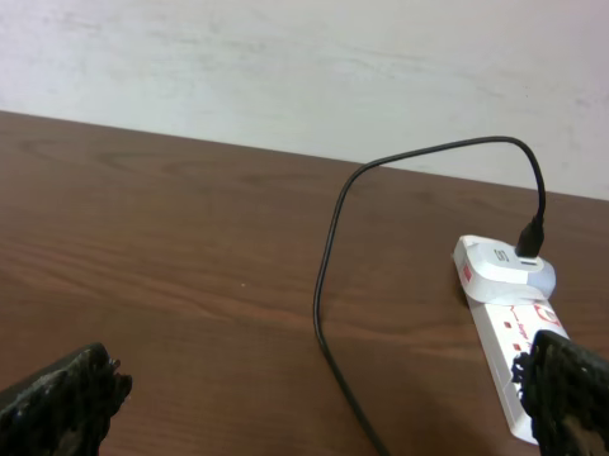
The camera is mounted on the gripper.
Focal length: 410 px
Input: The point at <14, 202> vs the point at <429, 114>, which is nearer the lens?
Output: I'd say the point at <14, 202>.
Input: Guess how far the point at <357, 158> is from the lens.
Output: 61.3 cm, roughly.
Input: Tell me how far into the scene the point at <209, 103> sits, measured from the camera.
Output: Estimated at 59.5 cm.
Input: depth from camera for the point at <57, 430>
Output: 7.3 cm.
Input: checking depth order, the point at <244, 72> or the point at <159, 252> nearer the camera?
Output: Going with the point at <159, 252>.
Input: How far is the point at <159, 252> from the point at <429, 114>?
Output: They're about 40.3 cm apart.
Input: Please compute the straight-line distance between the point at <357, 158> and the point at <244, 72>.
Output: I'd say 20.2 cm.
